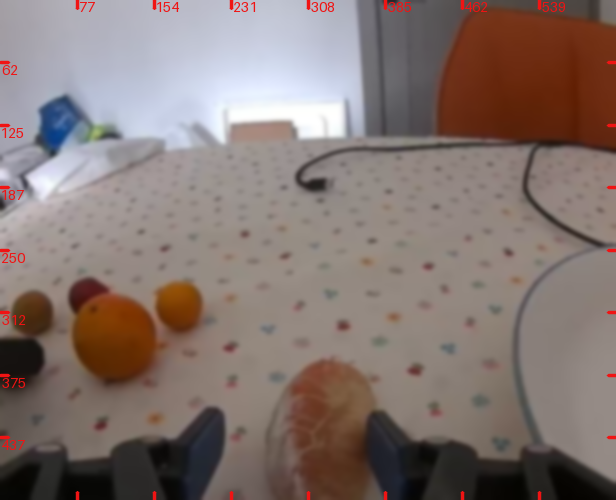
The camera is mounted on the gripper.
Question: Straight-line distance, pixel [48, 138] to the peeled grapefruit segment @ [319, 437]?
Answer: 187.7 cm

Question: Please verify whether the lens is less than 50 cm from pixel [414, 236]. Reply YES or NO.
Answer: YES

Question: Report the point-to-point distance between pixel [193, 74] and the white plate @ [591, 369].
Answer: 178.5 cm

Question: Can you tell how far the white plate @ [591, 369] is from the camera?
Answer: 16.8 cm

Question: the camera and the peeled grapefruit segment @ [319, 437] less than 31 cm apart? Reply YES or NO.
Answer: YES

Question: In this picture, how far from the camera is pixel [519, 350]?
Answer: 14.5 cm

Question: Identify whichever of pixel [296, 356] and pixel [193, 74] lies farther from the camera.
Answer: pixel [193, 74]

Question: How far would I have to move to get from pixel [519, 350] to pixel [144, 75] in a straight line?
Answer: 187.6 cm

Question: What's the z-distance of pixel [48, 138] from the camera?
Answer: 163.0 cm

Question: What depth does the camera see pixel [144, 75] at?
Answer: 171.6 cm

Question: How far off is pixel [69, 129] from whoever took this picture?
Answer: 167.8 cm

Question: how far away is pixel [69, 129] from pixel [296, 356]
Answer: 182.8 cm

